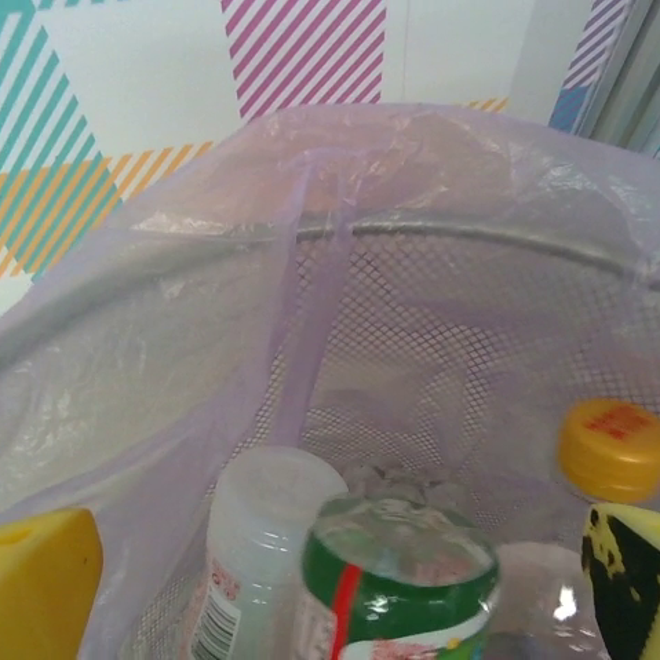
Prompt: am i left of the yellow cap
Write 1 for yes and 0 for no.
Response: 1

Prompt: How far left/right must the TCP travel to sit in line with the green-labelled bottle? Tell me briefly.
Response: About 0.7 inches to the right, I think.

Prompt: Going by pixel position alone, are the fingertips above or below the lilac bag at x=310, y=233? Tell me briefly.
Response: The fingertips appear below the lilac bag at x=310, y=233 in the picture.

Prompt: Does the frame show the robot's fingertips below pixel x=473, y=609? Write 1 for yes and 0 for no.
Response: 0.

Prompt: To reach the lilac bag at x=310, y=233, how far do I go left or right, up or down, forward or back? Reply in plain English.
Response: Roughly 0.3 inches to the left, 1.4 inches up and 2.5 inches forward.

